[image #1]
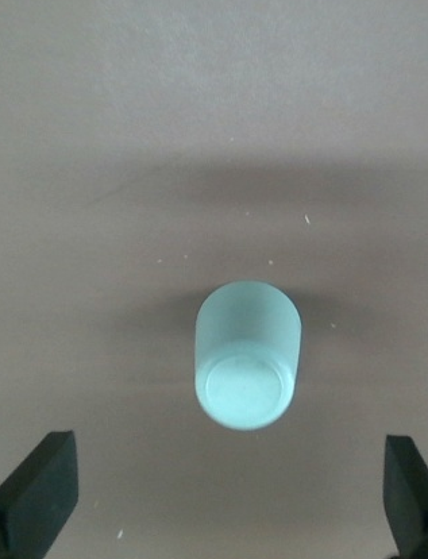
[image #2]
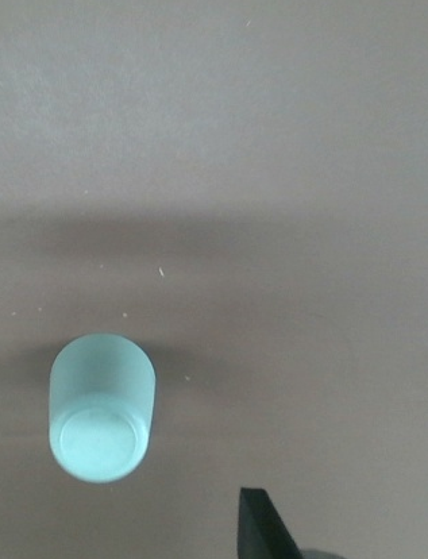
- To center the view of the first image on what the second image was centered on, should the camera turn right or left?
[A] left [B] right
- [B] right
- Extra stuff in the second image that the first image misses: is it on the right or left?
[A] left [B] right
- [B] right
